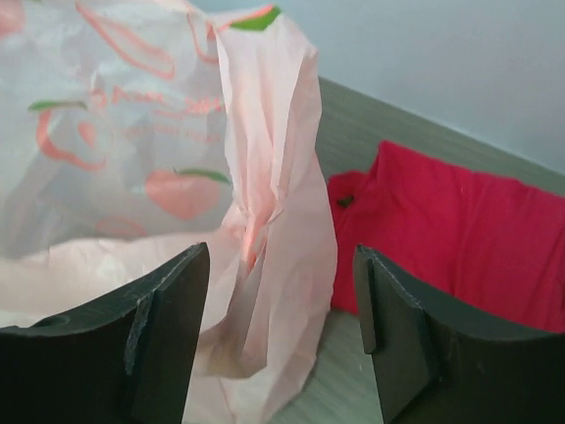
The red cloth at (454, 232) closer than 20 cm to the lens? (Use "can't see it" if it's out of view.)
No.

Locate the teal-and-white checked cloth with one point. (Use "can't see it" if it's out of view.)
can't see it

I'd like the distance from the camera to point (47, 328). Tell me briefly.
Approximately 6.9 cm.

